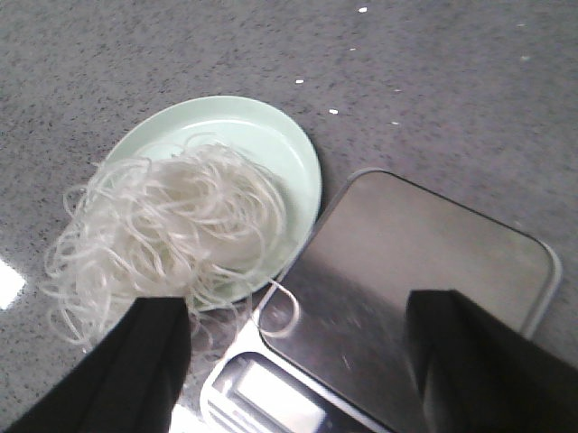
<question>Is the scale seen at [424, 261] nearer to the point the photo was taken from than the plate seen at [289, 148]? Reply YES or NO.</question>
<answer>YES</answer>
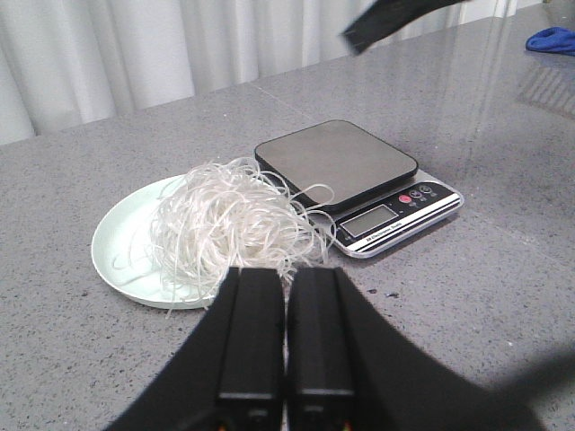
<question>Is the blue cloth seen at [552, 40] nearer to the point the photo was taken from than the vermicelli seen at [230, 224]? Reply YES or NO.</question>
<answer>NO</answer>
